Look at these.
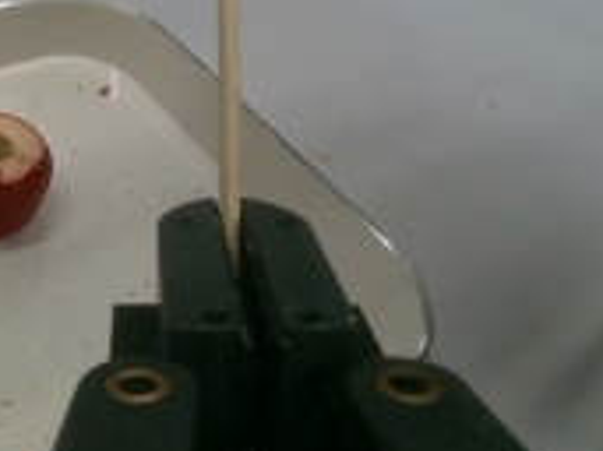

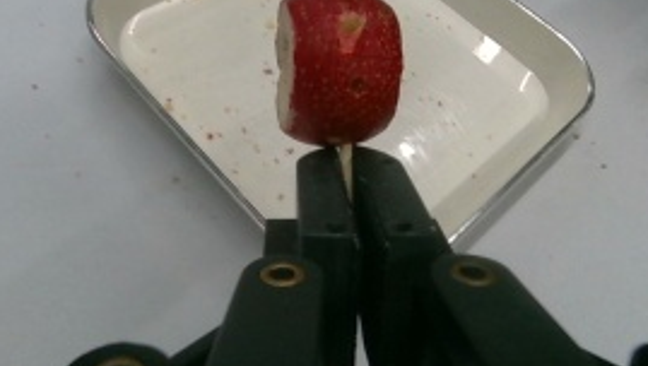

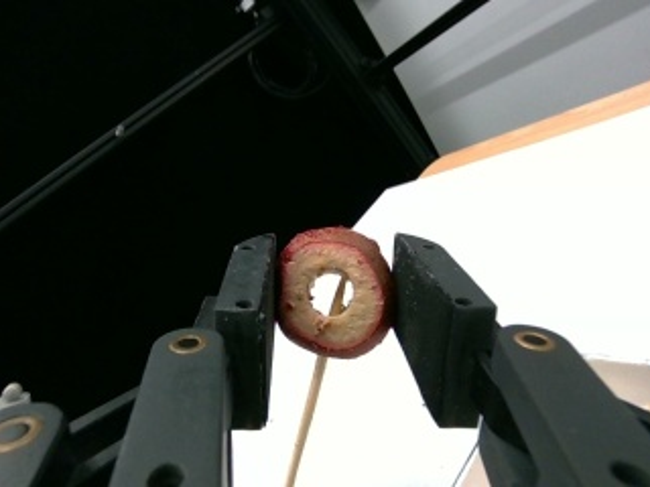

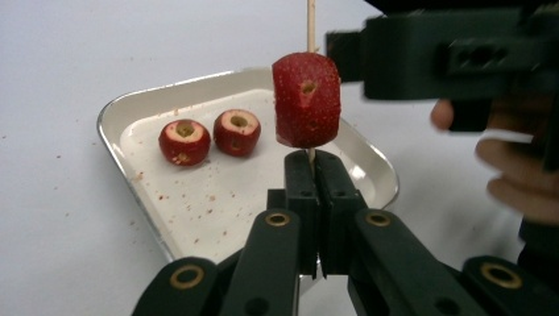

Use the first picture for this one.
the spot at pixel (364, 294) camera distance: 20.4 centimetres
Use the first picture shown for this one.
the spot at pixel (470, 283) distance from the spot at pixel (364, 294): 4.4 centimetres
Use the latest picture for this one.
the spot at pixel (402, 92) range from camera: 7.8 centimetres
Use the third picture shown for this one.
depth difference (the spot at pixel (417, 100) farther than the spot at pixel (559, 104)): 28.5 centimetres
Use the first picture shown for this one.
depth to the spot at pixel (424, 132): 28.1 centimetres
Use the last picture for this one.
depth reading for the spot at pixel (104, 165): 16.3 centimetres
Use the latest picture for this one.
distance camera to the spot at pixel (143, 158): 16.9 centimetres
